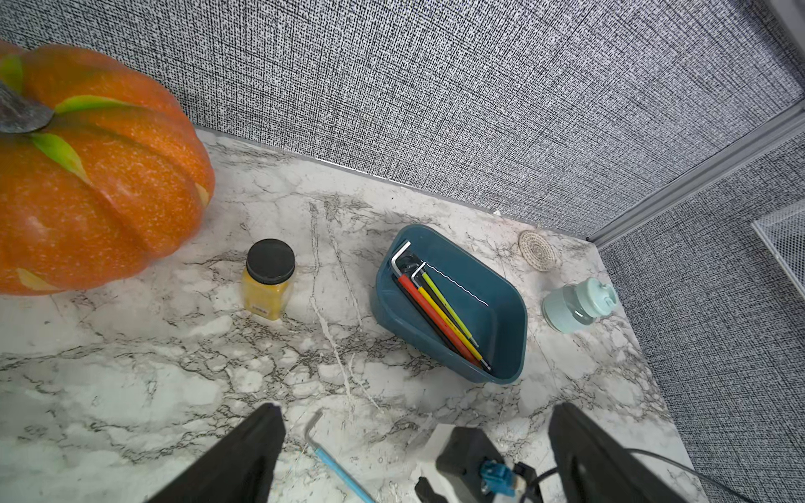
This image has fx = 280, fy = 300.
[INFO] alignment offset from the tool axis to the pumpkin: Left: 241 mm / up: 37 mm.
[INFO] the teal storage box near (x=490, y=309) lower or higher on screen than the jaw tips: Higher.
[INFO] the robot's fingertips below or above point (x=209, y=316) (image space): Below.
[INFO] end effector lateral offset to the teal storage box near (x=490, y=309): Right: 142 mm.
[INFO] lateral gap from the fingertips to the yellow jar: Left: 135 mm.
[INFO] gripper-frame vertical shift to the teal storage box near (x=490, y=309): Down: 218 mm.
